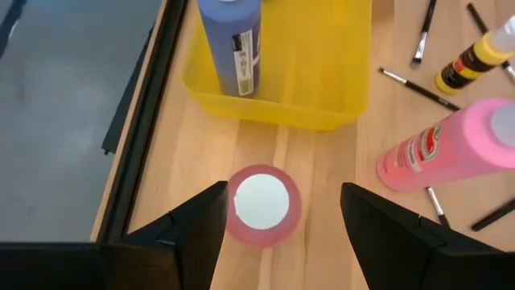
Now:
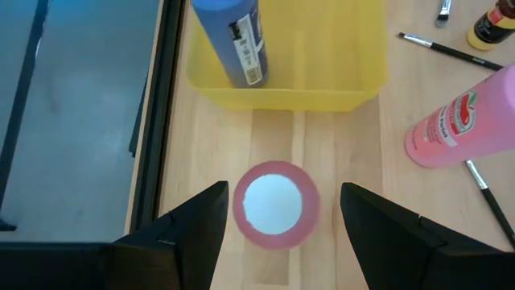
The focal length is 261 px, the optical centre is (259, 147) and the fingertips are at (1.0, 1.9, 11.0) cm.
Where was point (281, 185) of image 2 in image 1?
[270, 185]
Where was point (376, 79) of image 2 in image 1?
[358, 104]
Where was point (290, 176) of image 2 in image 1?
[279, 177]
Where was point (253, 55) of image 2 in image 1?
[248, 67]
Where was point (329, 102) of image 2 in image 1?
[313, 120]
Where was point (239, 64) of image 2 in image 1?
[234, 74]
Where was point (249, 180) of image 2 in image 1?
[241, 178]
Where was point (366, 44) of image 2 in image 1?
[350, 73]
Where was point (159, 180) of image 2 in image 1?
[138, 181]
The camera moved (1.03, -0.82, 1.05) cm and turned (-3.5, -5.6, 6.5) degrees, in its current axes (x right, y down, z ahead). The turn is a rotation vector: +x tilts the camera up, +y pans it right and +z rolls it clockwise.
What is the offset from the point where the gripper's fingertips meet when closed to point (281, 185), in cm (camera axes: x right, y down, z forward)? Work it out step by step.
Same point in image 1: (270, 185)
Lens distortion: small
Without the rotation = (270, 185) rotated by (3.5, 5.6, -6.5) degrees = (299, 166)
Disparity in y = 166 - 185 = -19 px
Pixels from centre = 166 - 147 = 19 px
Depth = (focal length × move down - pixels from centre × move ahead) / disparity = (261 × (-0.82) - 19 × 1.05) / (-19) = (-214.02 - 19.95) / (-19) = -233.97 / (-19) = 12.3 cm
Right of the camera = (x - centre x) × depth / focal length = (281 - 259) × 12.3 / 261 = 1.0 cm
Down from the camera = (y - centre y) × depth / focal length = (185 - 147) × 12.3 / 261 = 1.8 cm
From the fingertips = (right, down, depth) - fingertips = (1.0, 1.8, 12.3) - (1.0, 1.9, 11.0) = (0.0, -0.1, 1.3) cm
Would the fingertips close on that exact spot? maybe
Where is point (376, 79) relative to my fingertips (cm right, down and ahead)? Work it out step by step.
Same point in image 1: (358, 104)
Lens distortion: small
Without the rotation = (358, 104) rotated by (3.5, 5.6, -6.5) degrees = (383, 72)
Disparity in x = 383 - 376 = 7 px, too small to triangulate
Depth ≈ 24.1 cm
Right of the camera ≈ 10.9 cm
Down from the camera ≈ -6.4 cm
From the fingertips = (right, down, depth) - fingertips = (10.9, -6.4, 24.1) - (1.0, 1.9, 11.0) = (9.9, -8.3, 13.1) cm
Would the fingertips close on that exact spot? no
